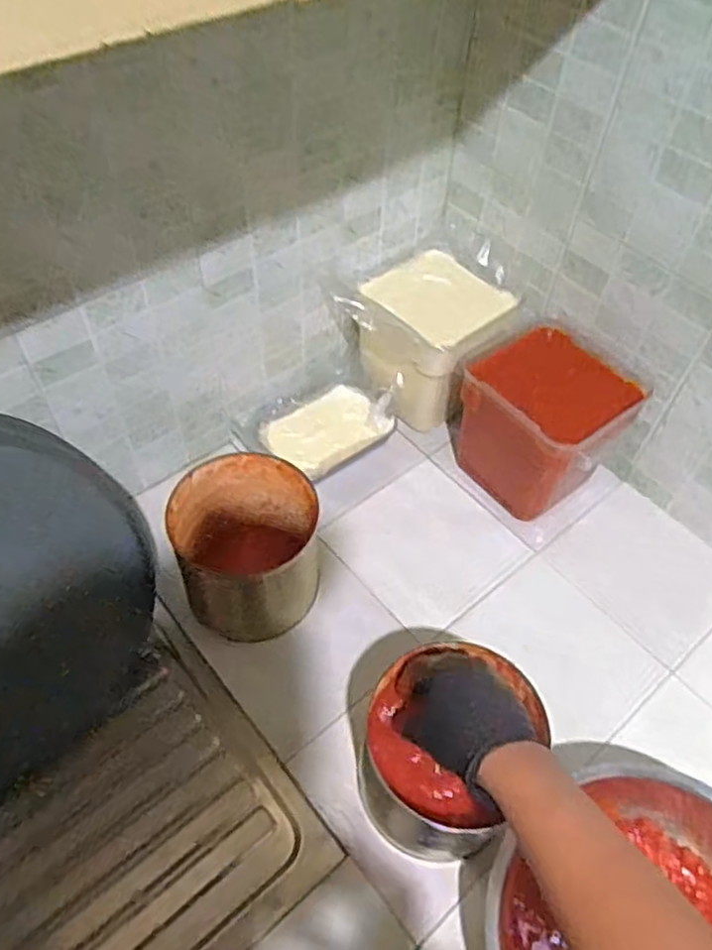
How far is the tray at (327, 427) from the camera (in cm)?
91.4
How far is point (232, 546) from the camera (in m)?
0.698
